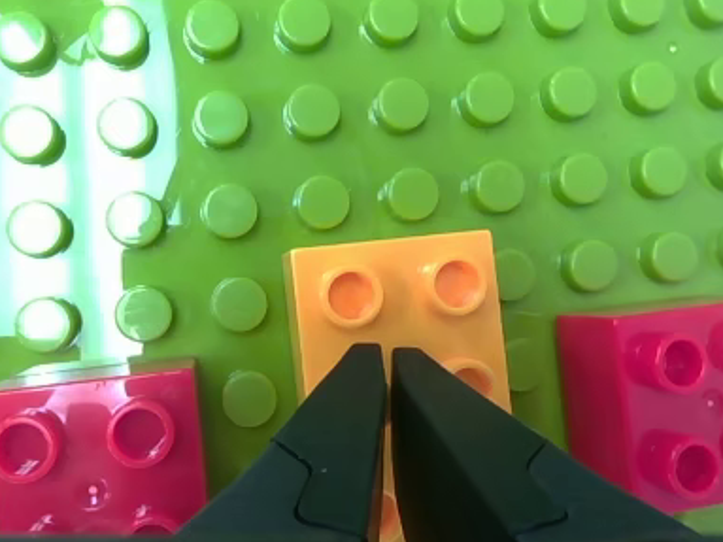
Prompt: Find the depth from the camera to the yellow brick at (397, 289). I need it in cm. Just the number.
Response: 11.2

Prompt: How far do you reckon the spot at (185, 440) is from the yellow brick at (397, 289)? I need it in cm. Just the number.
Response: 3.7

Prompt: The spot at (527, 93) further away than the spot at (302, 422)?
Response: yes

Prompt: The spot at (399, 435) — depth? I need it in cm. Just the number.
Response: 9.5

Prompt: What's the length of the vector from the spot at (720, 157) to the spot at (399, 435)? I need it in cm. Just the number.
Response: 7.7

